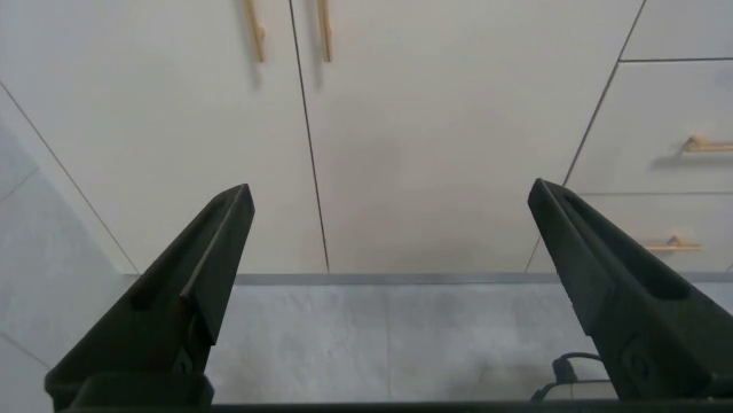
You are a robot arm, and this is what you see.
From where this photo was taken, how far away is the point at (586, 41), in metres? ~0.448 m
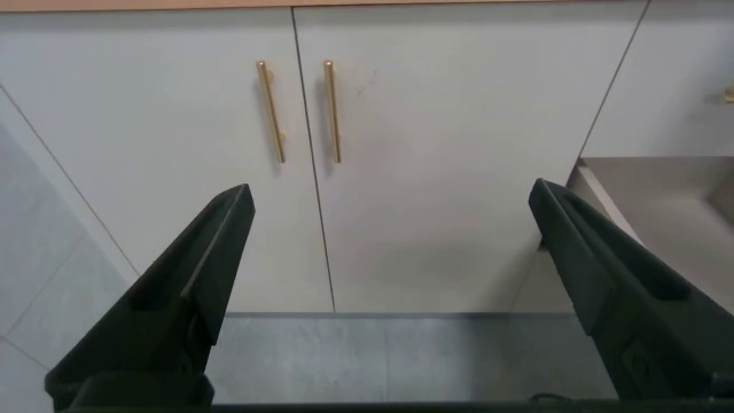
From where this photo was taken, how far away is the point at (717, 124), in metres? ~0.524 m
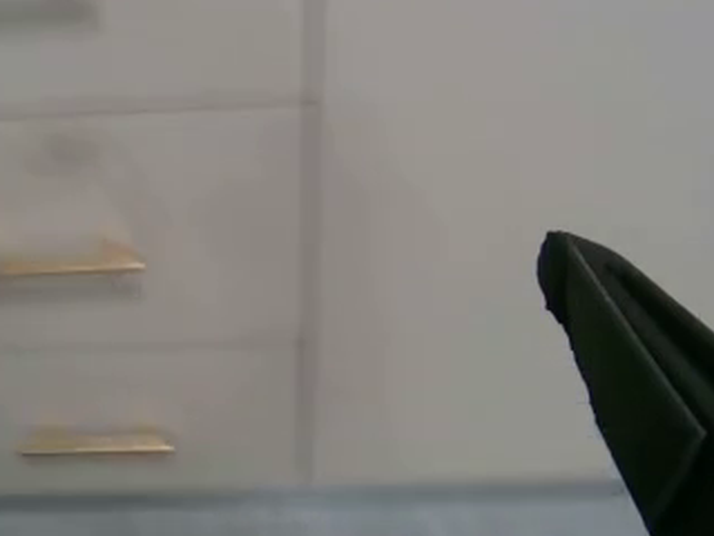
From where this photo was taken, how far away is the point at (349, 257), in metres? ~0.624 m
